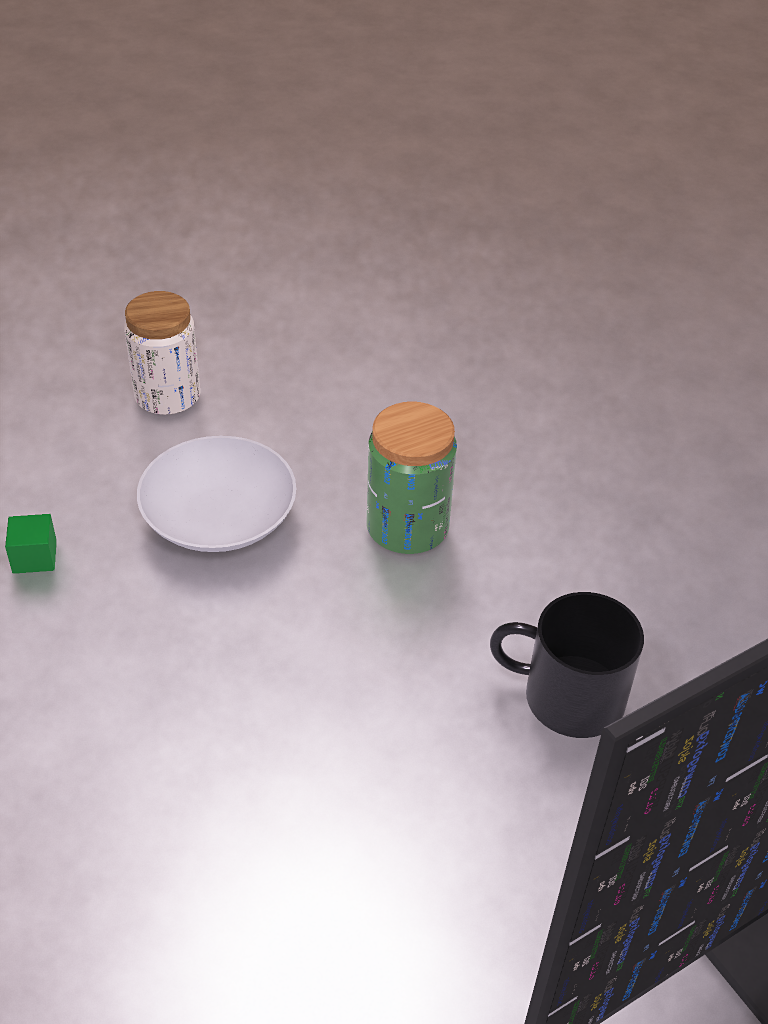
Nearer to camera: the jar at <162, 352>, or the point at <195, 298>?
The jar at <162, 352>.

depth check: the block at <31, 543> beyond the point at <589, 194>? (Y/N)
N.

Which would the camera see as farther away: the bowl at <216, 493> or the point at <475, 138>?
The point at <475, 138>.

